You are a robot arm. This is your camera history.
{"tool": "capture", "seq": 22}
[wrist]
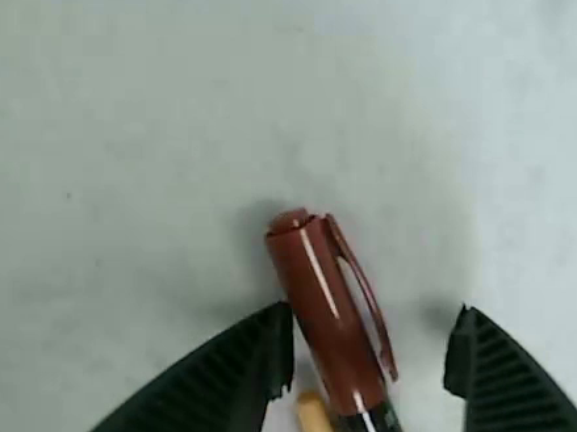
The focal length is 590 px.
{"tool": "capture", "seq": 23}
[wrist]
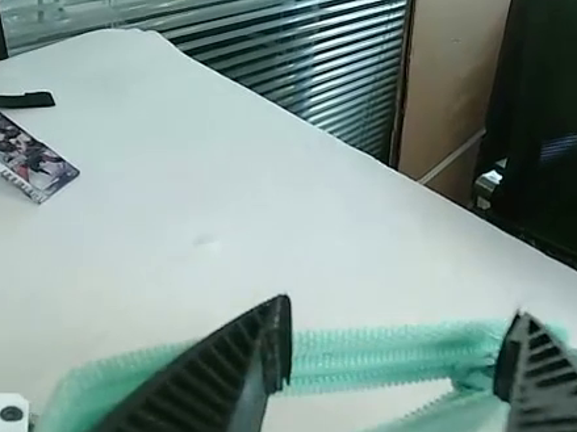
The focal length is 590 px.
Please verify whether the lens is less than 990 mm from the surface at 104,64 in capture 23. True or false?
True.
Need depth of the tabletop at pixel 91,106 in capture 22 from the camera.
That's 129 mm.
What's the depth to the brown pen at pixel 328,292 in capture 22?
That's 117 mm.
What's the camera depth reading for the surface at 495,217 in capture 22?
The surface at 495,217 in capture 22 sits about 133 mm away.
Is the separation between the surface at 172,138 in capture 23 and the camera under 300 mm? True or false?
False.
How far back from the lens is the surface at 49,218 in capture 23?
417 mm or so.
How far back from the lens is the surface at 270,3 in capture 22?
125 mm.
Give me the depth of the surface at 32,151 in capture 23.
Maybe 471 mm.
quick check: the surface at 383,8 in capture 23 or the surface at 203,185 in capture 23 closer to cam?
The surface at 203,185 in capture 23 is closest.
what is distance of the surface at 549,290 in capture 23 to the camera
Around 395 mm.
